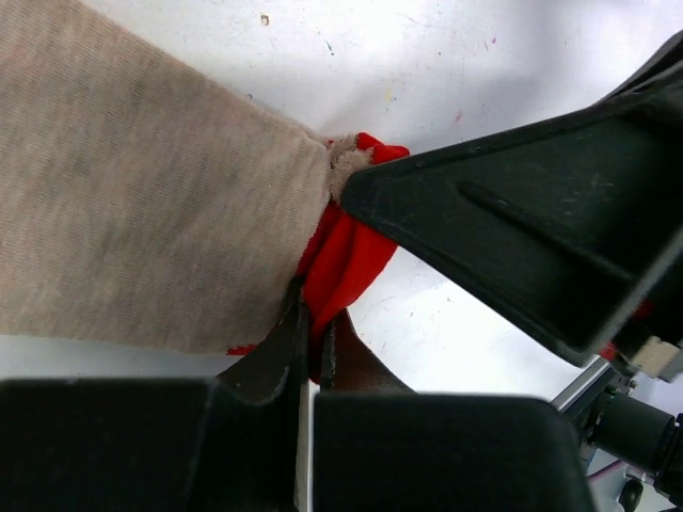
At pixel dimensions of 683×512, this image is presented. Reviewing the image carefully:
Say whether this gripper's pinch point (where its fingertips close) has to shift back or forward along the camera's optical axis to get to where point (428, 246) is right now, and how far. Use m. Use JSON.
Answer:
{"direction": "back", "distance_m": 0.027}

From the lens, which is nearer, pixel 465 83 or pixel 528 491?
pixel 528 491

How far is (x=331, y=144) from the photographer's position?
0.491 ft

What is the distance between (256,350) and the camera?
9.6cm

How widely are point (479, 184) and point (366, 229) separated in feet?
0.127

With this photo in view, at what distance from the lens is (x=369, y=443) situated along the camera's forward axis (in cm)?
3.2

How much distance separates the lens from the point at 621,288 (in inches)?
3.94

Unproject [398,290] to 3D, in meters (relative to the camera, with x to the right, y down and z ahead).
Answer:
(0.028, 0.015, 0.198)

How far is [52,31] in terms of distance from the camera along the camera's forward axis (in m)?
0.095

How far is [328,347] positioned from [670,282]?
8.8 cm

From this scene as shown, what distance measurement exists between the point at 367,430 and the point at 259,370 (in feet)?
0.182

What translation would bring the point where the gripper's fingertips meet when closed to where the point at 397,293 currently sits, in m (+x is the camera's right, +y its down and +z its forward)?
(0.033, -0.001, 0.049)

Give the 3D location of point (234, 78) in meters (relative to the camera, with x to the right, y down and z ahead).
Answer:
(-0.032, -0.054, 0.125)

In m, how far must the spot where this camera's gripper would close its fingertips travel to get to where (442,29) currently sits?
0.126

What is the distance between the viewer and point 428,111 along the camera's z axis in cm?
18.0

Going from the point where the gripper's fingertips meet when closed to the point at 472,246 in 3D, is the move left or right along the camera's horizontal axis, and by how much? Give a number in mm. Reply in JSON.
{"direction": "right", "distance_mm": 43}

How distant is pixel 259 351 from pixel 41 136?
7.4 cm

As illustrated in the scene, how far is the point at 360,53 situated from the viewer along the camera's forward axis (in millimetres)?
151

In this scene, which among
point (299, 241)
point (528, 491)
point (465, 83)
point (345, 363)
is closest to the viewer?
point (528, 491)

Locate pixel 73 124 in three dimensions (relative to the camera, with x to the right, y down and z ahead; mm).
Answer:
(-66, -33, 102)

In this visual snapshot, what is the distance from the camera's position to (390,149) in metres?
0.141

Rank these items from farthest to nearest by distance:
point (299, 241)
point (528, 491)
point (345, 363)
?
point (299, 241) > point (345, 363) > point (528, 491)

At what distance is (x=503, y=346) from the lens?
0.284 metres

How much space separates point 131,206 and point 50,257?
0.93 inches

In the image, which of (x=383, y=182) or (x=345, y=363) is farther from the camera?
(x=383, y=182)

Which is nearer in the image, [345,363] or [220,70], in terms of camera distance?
[345,363]
